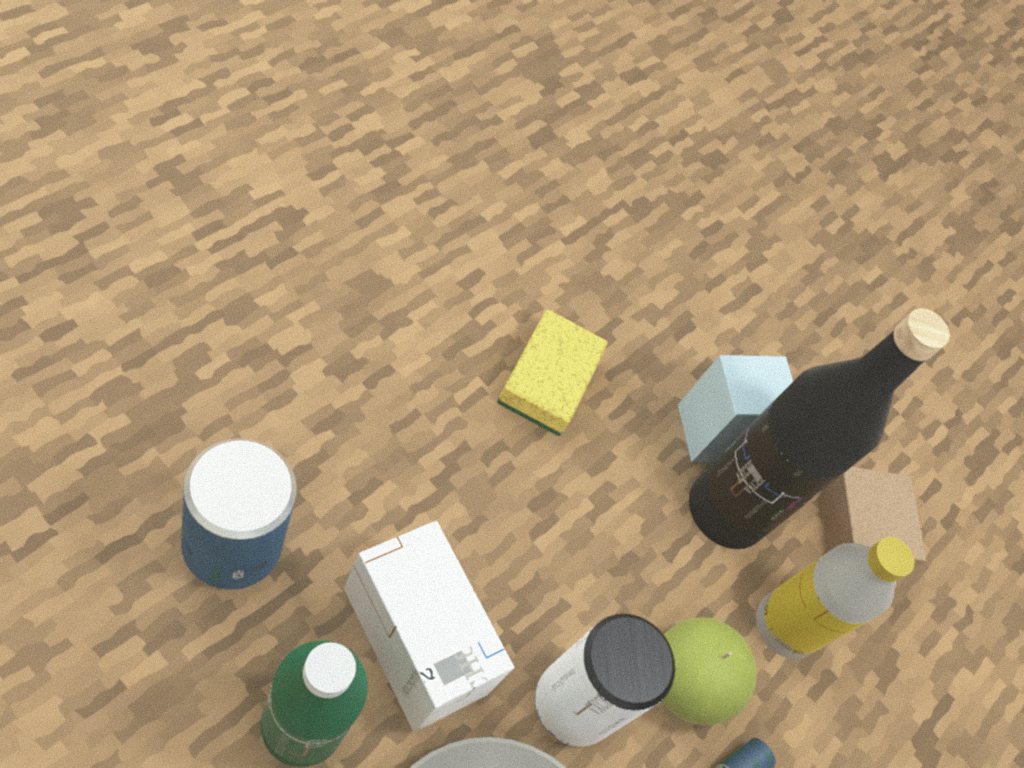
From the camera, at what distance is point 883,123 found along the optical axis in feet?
4.228

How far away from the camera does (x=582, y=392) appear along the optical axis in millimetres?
949

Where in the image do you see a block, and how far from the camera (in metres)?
(730,401), 0.913 metres

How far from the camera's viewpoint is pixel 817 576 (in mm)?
835

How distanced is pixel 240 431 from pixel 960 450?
2.244 ft

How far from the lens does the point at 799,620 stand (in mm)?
862

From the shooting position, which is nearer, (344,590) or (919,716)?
(344,590)

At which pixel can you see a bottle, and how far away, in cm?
[313,703], 66.7 cm

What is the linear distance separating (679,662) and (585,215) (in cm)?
46.7

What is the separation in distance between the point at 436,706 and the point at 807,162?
76.8 centimetres

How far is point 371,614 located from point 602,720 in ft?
0.592

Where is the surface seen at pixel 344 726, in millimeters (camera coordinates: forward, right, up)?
(685, -104, -214)

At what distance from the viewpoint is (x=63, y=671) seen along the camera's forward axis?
754 mm

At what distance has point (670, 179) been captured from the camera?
45.17 inches

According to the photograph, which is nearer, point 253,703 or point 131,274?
point 253,703

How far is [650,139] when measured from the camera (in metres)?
1.169

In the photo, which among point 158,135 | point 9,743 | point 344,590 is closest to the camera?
point 9,743

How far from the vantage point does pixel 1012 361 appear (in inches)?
45.39

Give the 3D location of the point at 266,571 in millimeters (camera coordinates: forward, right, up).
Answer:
(808, -180, -138)
